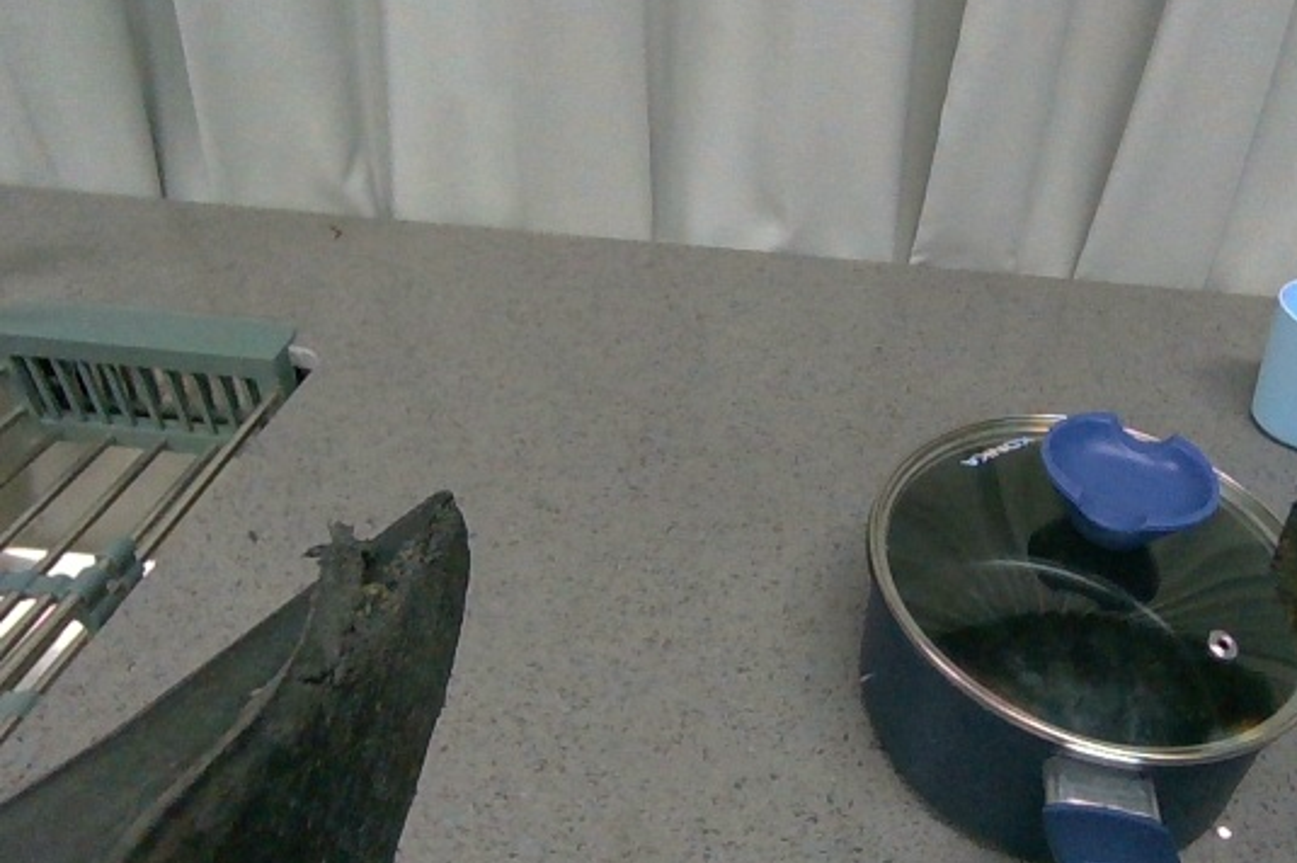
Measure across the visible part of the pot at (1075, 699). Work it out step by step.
Actual size: about 14.4 cm
Edge pixels: (869, 538), (1257, 753)
Apparent size = sqrt((1257 - 869)^2 + (753 - 538)^2) = 444 px
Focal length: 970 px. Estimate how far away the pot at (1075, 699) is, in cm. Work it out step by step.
Depth = focal length * actual size / apparent size = 970 * 14.4 / 444 = 31.5 cm
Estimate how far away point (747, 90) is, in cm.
68.1
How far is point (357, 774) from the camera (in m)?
0.078
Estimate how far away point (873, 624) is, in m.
0.363
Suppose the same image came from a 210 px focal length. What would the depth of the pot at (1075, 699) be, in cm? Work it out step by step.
Depth = focal length * actual size / apparent size = 210 * 14.4 / 444 = 6.8 cm
